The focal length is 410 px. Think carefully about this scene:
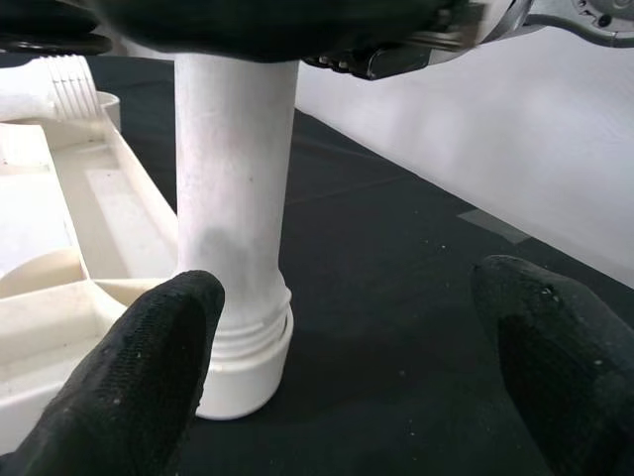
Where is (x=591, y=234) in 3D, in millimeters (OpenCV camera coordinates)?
(237, -4, 350)

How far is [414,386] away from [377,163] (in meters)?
0.327

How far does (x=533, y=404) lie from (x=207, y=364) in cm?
6.8

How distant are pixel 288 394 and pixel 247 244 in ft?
0.292

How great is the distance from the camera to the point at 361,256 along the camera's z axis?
1.020ft

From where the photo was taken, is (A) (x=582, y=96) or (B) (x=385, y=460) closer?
(B) (x=385, y=460)

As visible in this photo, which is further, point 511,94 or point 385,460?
point 511,94

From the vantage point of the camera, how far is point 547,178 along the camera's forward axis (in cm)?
36.7

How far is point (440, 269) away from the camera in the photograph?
12.28 inches

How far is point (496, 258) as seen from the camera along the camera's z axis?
94 mm

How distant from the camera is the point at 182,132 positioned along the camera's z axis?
132 mm

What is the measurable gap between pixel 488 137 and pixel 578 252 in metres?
0.136

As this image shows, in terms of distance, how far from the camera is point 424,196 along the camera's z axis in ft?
1.393

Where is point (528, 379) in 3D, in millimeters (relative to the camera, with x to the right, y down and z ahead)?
(39, 27, 76)

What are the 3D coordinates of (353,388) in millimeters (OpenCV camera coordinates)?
(17, 76, 204)

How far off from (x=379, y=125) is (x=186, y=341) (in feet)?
1.513

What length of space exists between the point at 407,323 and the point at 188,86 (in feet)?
0.619

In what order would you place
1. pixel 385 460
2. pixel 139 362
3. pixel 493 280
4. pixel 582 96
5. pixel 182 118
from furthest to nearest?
1. pixel 582 96
2. pixel 385 460
3. pixel 182 118
4. pixel 493 280
5. pixel 139 362

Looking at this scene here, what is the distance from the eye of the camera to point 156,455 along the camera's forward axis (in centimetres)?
6.4

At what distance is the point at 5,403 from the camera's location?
0.437 ft

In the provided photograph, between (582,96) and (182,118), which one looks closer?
(182,118)

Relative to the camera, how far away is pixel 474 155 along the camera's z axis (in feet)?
1.357

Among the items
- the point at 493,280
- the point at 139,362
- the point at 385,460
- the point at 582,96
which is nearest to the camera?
the point at 139,362
